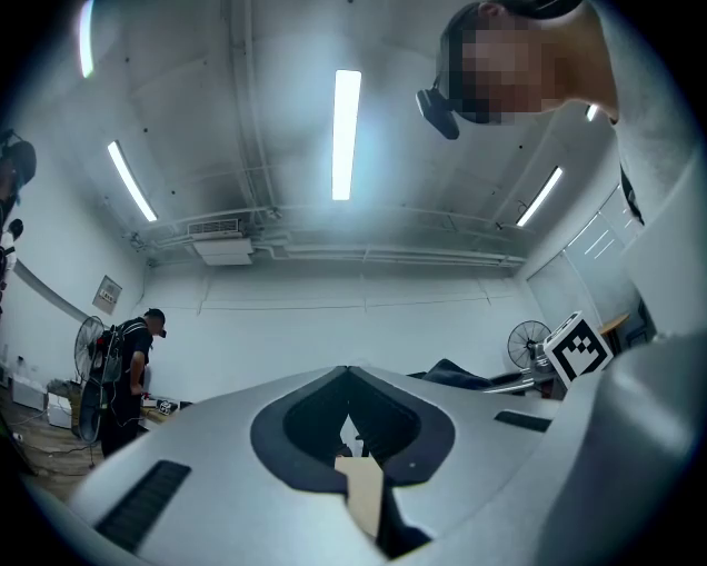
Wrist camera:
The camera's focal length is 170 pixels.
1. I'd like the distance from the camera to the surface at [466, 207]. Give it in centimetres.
291.5 cm
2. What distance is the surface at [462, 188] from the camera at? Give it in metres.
2.578 m
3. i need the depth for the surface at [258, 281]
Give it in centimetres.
252.6 cm
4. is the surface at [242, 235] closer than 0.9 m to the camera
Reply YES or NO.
NO
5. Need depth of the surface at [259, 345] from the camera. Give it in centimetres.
201.5 cm
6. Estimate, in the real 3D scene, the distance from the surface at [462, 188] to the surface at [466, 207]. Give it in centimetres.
48.3 cm
